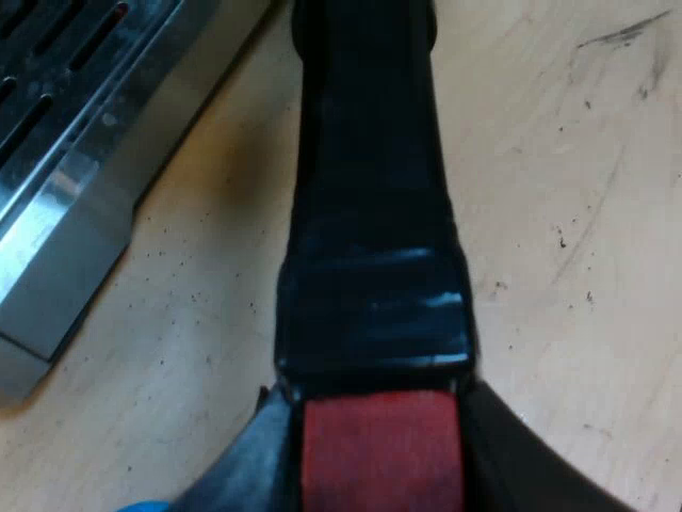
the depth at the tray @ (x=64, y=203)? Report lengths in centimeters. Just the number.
22

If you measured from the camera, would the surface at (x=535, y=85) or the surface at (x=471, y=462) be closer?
surface at (x=471, y=462)

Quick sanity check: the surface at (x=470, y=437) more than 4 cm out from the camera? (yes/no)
Yes.

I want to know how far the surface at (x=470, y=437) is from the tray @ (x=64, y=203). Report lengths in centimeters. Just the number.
18

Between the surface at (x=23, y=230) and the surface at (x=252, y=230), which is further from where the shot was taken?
surface at (x=252, y=230)

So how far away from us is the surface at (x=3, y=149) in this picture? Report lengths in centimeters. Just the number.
22

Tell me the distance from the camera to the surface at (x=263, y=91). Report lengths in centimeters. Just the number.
31

